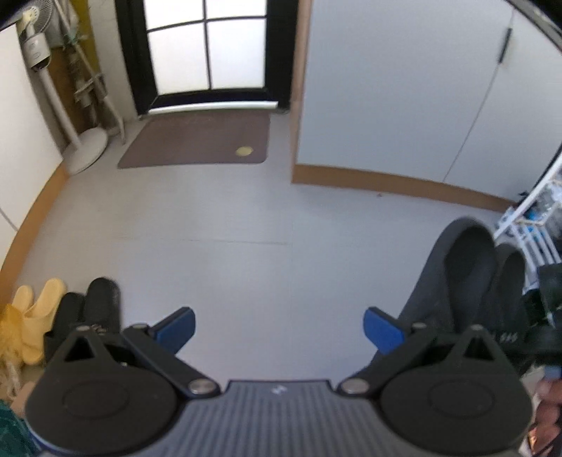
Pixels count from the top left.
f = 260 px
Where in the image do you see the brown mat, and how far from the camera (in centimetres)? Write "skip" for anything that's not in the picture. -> <197, 140>, 90.5 cm
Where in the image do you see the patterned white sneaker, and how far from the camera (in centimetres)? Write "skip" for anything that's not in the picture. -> skip
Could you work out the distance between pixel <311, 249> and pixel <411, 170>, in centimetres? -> 39.7
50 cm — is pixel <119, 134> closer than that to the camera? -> Nope
